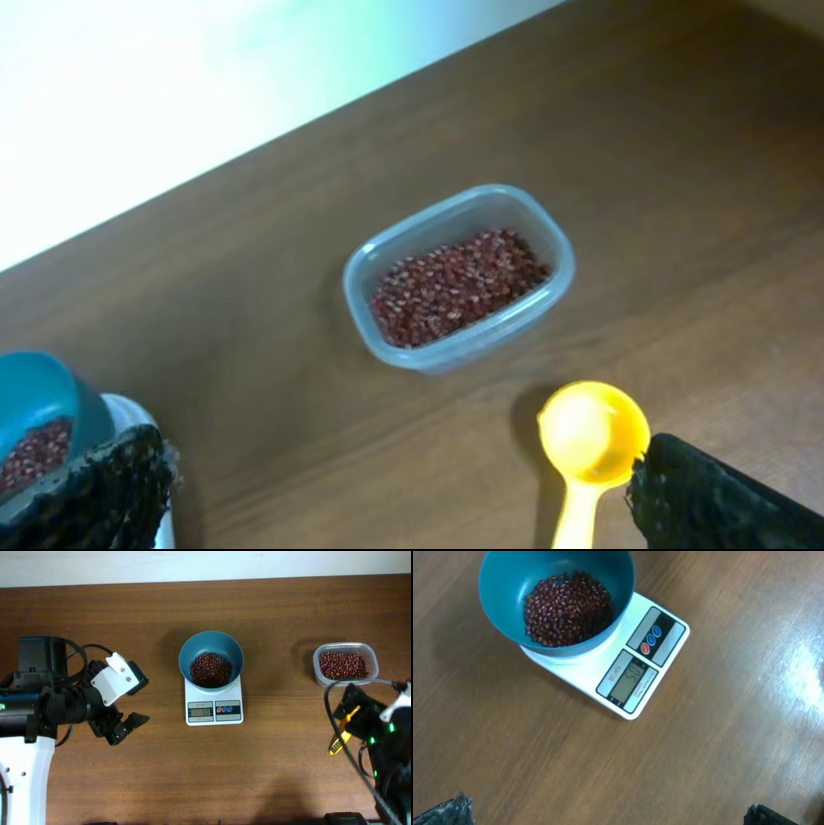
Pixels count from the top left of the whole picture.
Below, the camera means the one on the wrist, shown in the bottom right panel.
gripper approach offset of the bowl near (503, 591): 30.4 cm
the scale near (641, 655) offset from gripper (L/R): right 3.7 cm
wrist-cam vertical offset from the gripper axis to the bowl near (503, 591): up 5.0 cm
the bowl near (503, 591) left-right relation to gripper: left
